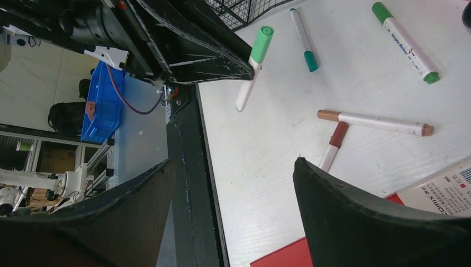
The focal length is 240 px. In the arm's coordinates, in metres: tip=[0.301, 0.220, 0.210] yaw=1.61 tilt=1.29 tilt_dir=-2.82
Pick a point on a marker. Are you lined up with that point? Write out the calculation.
Marker: pixel (419, 60)
Going straight down, the gripper lands at: (350, 183)
Gap right in the image ~ 0.091 m
Gap up in the image ~ 0.119 m
Image right, in the arm's axes = (cos(yaw), sin(yaw)) = (cos(1.61), sin(1.61)) = (-0.039, 0.999)
Image up, in the arm's axes = (-sin(yaw), cos(yaw)) = (-0.999, -0.039)
Move = gap right * image right + gap up * image up = 0.091 * (-0.039, 0.999) + 0.119 * (-0.999, -0.039) = (-0.122, 0.086) m
Goal = tip + move = (0.301, 0.220) + (-0.122, 0.086) = (0.179, 0.306) m
Distance to move = sqrt((-0.122)**2 + 0.086**2) = 0.149 m
Lined up (within 0.02 m)? 0.149 >= 0.02, so no
